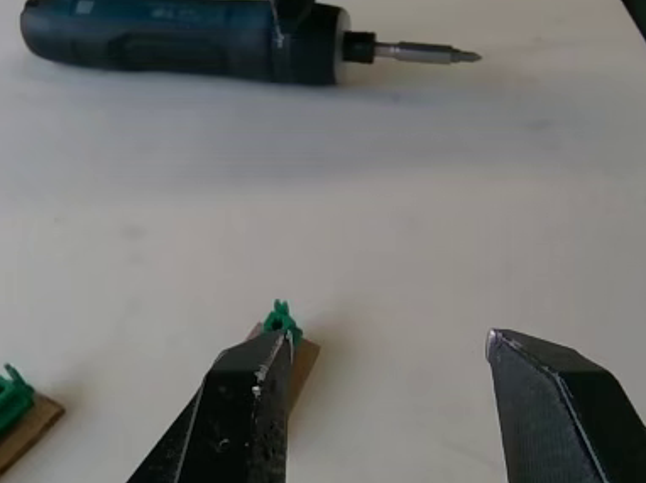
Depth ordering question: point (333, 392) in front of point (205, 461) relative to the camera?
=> No.
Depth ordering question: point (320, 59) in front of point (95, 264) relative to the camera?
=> No.
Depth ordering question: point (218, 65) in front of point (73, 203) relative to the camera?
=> No.
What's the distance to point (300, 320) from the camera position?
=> 243 mm.
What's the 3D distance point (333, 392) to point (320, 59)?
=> 166 mm.
